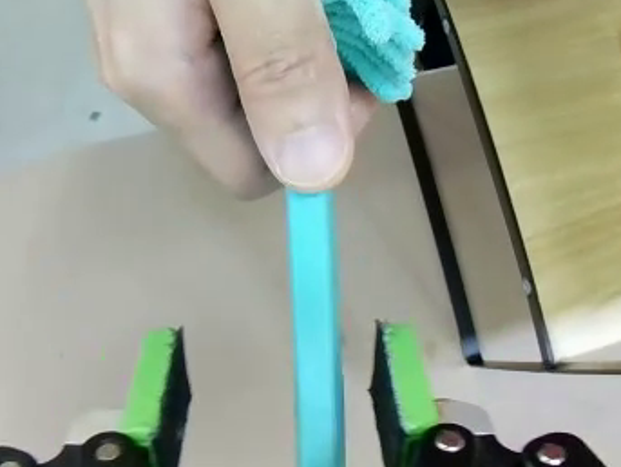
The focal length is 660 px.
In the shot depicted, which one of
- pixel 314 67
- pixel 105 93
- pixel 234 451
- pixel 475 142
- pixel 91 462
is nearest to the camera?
pixel 91 462

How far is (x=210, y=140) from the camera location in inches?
5.59

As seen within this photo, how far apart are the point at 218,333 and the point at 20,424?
0.515 feet

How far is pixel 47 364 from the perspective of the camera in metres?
0.426

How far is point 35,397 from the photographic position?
422 millimetres

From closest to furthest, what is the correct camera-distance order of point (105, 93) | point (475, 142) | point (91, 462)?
point (91, 462)
point (475, 142)
point (105, 93)

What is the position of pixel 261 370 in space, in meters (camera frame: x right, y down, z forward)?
(-0.031, 0.090, 0.425)

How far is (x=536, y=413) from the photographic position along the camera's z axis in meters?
0.416

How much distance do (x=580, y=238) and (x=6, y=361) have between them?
0.376 meters

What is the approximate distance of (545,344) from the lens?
0.270 metres

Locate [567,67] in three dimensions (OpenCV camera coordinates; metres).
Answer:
(0.124, -0.076, 0.290)

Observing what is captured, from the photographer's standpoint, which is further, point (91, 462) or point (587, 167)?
point (587, 167)

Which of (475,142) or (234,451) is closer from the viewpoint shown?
(234,451)

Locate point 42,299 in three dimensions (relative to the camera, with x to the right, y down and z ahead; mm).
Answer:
(-187, 49, 435)

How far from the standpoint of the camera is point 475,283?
1.422 ft

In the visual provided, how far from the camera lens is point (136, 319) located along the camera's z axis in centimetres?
43.2

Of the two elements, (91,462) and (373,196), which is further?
(373,196)

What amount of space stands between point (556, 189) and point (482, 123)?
45mm

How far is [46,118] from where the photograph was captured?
57.10 inches

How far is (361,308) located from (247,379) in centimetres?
8.8

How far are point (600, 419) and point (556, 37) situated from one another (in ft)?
0.872

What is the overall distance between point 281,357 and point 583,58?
0.853 ft

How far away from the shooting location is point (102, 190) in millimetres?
449
